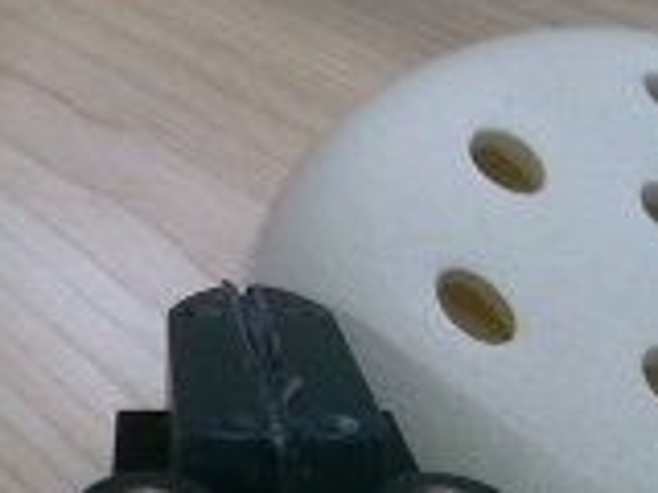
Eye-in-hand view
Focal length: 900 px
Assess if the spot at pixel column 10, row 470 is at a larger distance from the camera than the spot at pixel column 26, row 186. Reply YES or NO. NO
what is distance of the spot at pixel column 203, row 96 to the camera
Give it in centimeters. 19.7 cm
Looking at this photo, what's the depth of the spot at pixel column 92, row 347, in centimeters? 16.7 cm
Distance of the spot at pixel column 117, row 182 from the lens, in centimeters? 18.6 cm
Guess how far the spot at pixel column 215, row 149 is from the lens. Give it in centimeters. 19.0 cm
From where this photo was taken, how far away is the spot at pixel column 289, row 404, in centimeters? 8.1 cm
